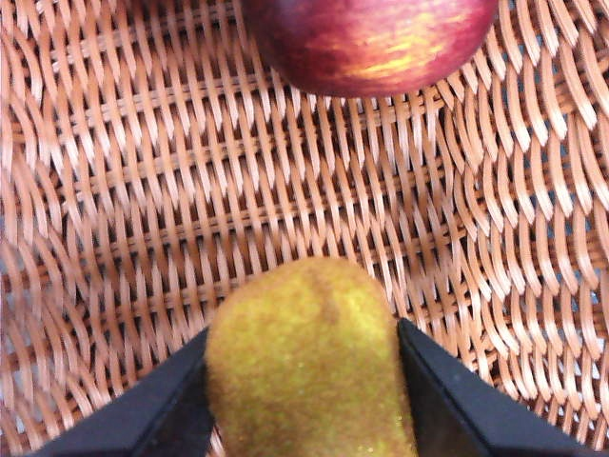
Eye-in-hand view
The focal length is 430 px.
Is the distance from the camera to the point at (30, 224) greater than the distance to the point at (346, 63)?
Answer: yes
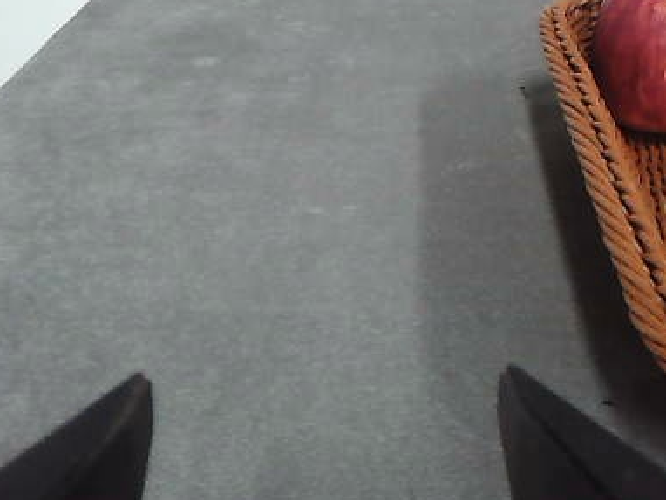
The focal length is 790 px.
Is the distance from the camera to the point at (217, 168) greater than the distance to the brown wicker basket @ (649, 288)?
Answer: yes
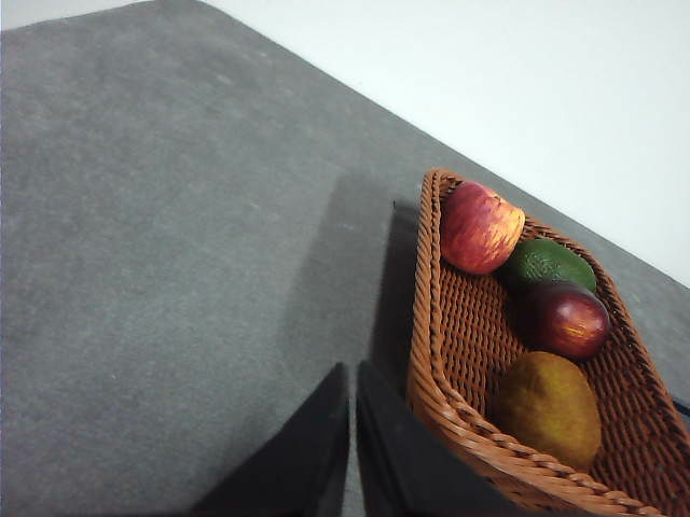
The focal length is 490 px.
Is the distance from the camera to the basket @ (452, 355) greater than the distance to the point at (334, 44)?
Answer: no
